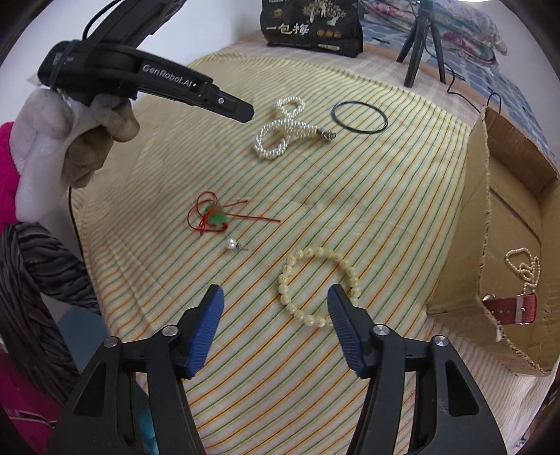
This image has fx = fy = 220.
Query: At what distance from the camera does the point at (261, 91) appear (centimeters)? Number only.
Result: 27
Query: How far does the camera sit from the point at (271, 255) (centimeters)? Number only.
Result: 16
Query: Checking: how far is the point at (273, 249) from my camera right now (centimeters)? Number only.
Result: 17
